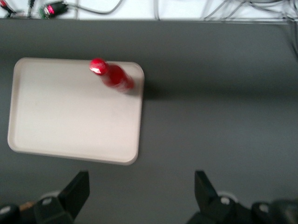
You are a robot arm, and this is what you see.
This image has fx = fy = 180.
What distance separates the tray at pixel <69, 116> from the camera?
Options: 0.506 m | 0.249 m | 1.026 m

0.506 m

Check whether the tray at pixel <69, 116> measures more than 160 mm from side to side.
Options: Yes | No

Yes

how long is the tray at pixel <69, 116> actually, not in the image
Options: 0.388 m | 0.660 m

0.388 m

